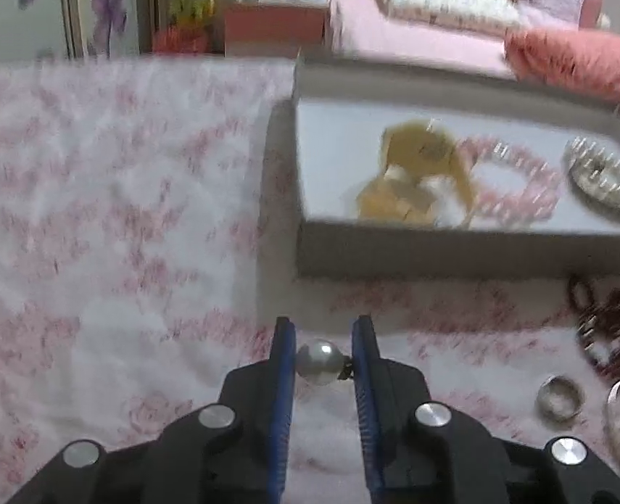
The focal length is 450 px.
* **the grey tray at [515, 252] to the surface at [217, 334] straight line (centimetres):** 14
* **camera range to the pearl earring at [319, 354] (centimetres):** 12
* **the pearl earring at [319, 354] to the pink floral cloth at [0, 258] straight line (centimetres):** 18
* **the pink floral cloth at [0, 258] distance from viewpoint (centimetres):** 19
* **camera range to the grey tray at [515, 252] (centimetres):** 20
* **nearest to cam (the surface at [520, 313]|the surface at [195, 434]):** surface at [195, 434]
